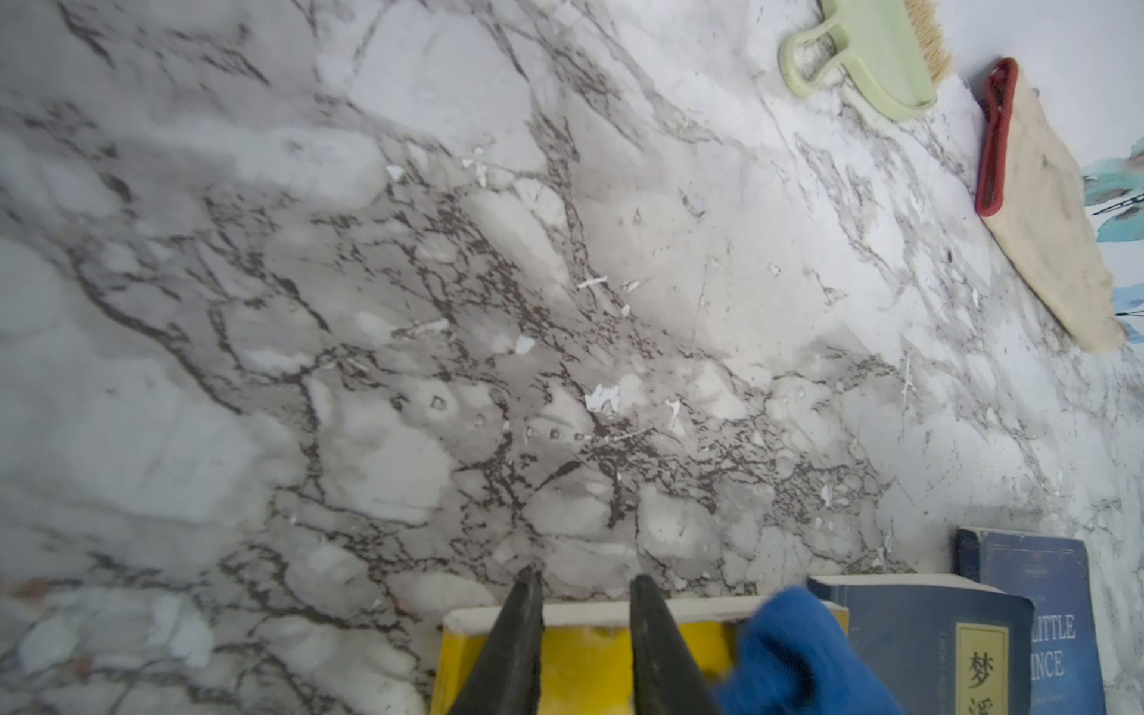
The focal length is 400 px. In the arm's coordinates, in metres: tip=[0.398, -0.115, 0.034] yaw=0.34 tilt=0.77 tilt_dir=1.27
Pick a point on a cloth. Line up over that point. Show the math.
Cloth: pixel (800, 674)
Where the gripper would land: (540, 564)
Offset right in the image ≈ 0.047 m
Offset up in the image ≈ -0.019 m
Image right, in the arm's axes = (cos(yaw), sin(yaw)) = (cos(0.34), sin(0.34)) = (0.943, 0.333)
Image up, in the arm's axes = (-sin(yaw), cos(yaw)) = (-0.333, 0.943)
Move = offset right * image right + offset up * image up = 0.047 * (0.943, 0.333) + (-0.019) * (-0.333, 0.943) = (0.051, -0.002) m
Goal = tip + move = (0.398, -0.115) + (0.051, -0.002) = (0.449, -0.117) m
Length of the move = sqrt(0.051^2 + (-0.002)^2) = 0.051 m
Lined up before moving (within 0.02 m)? 0.051 >= 0.02, so no
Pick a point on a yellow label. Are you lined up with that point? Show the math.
Yellow label: pixel (983, 642)
Where the gripper would land: (540, 564)
Offset right in the image ≈ 0.186 m
Offset up in the image ≈ -0.049 m
Image right, in the arm's axes = (cos(yaw), sin(yaw)) = (cos(0.34), sin(0.34)) = (0.943, 0.333)
Image up, in the arm's axes = (-sin(yaw), cos(yaw)) = (-0.333, 0.943)
Move = offset right * image right + offset up * image up = 0.186 * (0.943, 0.333) + (-0.049) * (-0.333, 0.943) = (0.192, 0.016) m
Goal = tip + move = (0.398, -0.115) + (0.192, 0.016) = (0.590, -0.099) m
Length of the move = sqrt(0.192^2 + 0.016^2) = 0.193 m
Lined up (within 0.02 m)? 0.193 >= 0.02, so no
